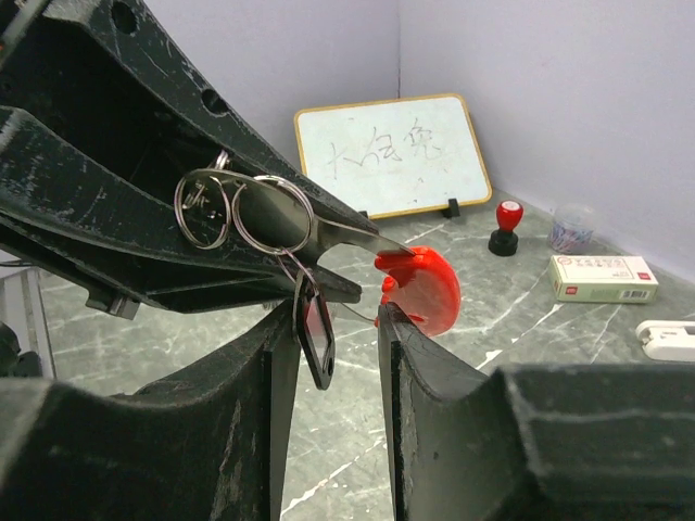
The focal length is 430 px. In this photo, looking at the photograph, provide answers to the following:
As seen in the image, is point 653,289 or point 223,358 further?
point 653,289

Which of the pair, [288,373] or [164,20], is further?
[164,20]

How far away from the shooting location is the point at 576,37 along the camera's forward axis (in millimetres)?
571

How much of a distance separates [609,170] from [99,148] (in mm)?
658

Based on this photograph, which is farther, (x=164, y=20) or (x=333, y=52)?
(x=333, y=52)

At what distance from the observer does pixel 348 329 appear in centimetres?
52.6

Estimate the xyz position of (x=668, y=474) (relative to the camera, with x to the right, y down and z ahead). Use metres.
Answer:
(0.024, 0.017, 0.032)

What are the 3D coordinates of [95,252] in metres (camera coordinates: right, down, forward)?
(-0.083, -0.002, 0.135)

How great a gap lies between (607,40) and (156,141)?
0.605m

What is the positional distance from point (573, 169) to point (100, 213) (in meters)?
0.686

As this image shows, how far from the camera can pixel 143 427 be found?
0.042 meters

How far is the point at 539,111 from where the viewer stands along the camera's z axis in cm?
66.0

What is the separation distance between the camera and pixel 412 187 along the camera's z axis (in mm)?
689

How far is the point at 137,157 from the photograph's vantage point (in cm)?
14.4

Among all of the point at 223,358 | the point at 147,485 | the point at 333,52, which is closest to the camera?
the point at 147,485

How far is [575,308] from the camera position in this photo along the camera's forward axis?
53.1cm

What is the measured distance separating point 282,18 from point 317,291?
2.223 ft

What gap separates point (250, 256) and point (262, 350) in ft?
0.166

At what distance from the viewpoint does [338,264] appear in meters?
0.623

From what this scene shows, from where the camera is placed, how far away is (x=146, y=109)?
0.131 metres

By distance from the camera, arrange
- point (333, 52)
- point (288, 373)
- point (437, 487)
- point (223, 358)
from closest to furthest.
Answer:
point (437, 487) → point (223, 358) → point (288, 373) → point (333, 52)

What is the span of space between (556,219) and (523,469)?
641 mm

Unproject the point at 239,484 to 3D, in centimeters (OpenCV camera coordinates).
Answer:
(-2.0, 3.9, 7.3)
